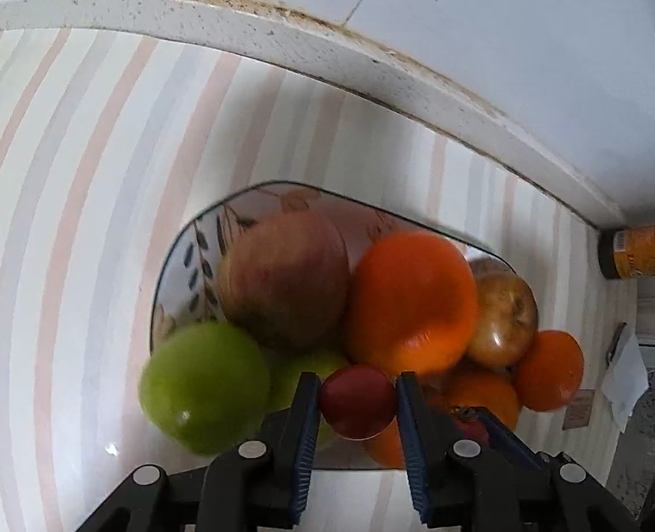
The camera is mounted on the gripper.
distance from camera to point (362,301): 16.1 centimetres
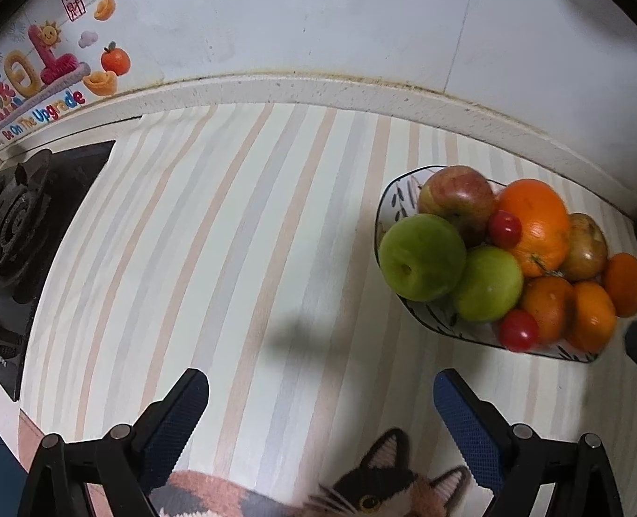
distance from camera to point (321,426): 17.6 centimetres
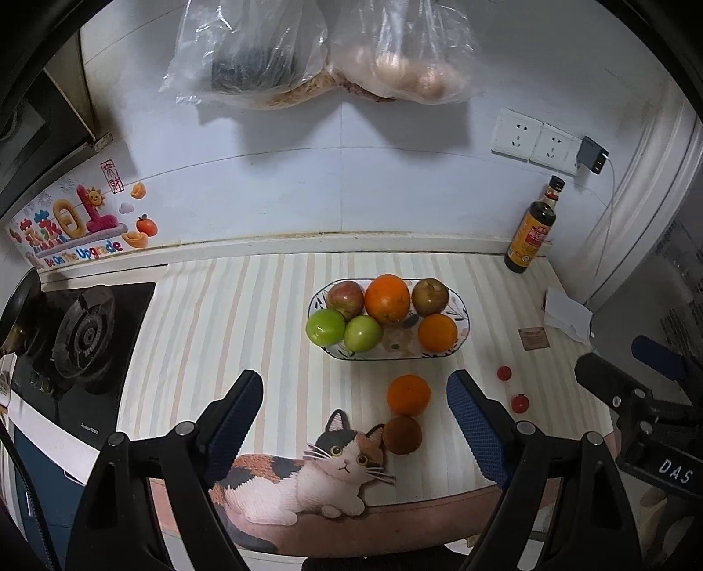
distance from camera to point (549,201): 39.9 centimetres
